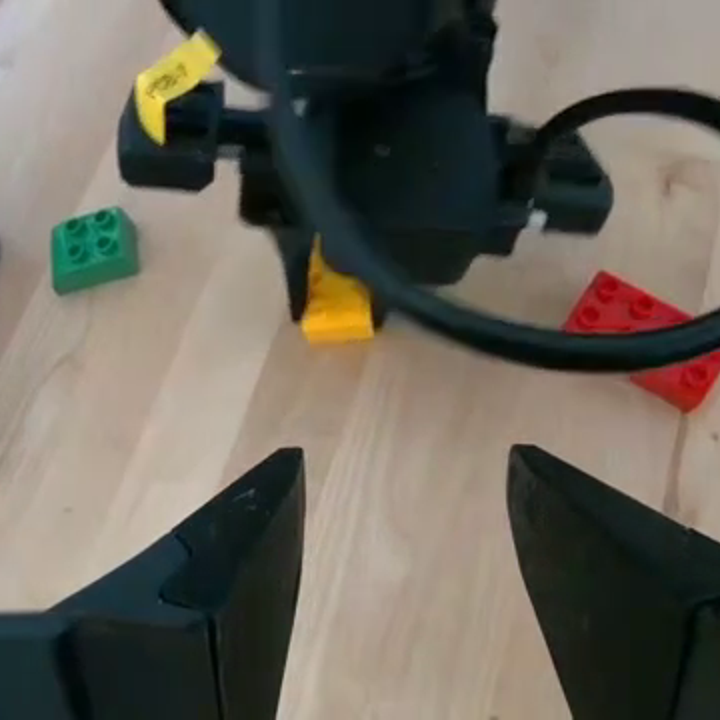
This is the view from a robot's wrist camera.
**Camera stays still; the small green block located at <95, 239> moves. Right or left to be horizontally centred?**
right

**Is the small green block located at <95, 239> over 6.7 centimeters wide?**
No.

